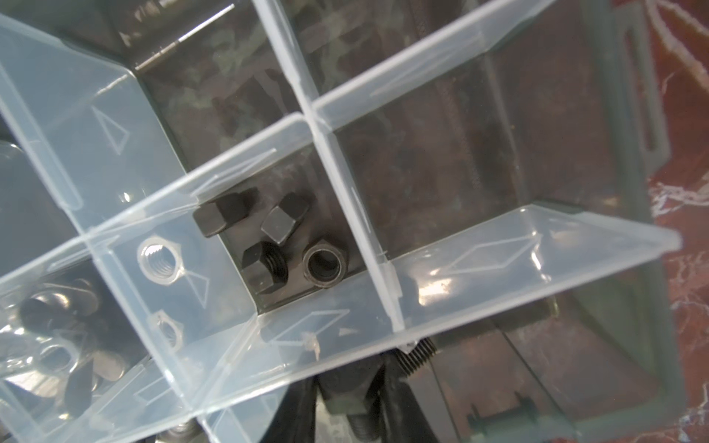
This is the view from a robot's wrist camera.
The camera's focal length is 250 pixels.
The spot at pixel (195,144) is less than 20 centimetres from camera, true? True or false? True.
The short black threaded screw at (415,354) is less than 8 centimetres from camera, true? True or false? False.
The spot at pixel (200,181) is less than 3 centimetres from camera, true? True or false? False.
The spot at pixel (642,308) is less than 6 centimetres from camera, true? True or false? False.
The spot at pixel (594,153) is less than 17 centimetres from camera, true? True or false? True.
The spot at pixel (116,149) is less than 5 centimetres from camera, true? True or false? False.
